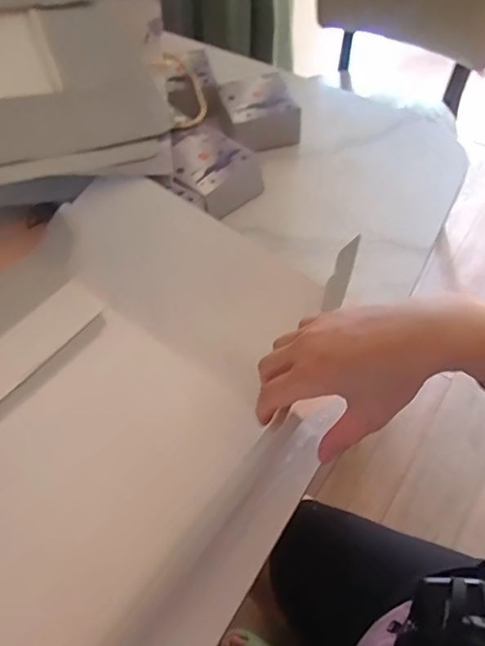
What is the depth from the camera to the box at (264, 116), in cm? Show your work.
Edges: (228, 125), (300, 109)
Real span across the view ≈ 9.5 cm
Span in the image = sqrt((300 - 228)^2 + (125 - 109)^2) = 74 px
Focal length ≈ 500 px
Distance = focal length * real span / span in the image = 500 * 9.5 / 74 = 64.2 cm
